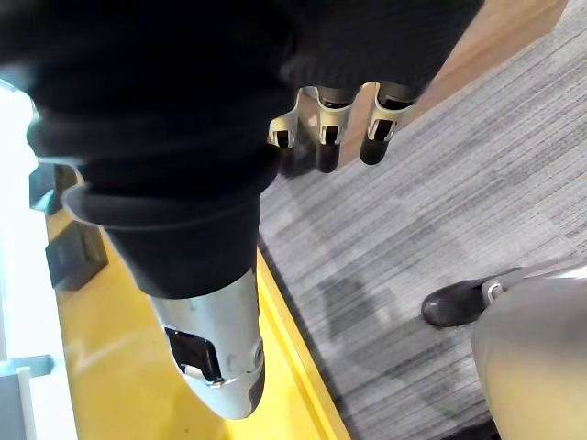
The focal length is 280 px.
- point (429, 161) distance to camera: 579 millimetres
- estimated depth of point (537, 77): 529 millimetres
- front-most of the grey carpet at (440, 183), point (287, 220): the grey carpet at (440, 183)
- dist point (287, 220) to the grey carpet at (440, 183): 342 millimetres
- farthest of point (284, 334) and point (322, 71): point (284, 334)
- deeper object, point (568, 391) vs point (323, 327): point (323, 327)
